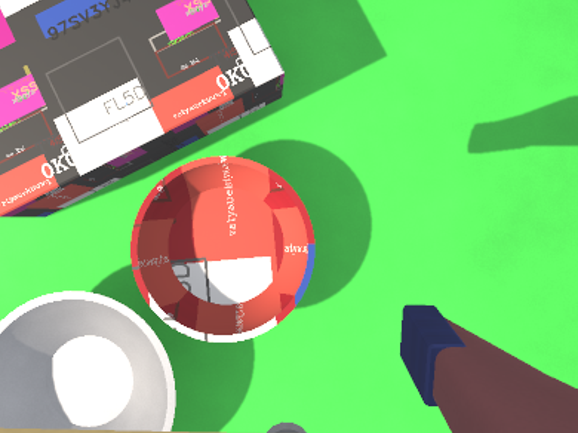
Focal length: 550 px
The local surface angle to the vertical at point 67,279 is 90°.
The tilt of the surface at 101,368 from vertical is 90°.
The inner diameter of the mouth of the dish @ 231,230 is 7.5 cm.
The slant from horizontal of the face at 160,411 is 53°.
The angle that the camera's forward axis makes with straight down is 2°.
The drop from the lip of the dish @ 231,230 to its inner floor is 2.1 cm.
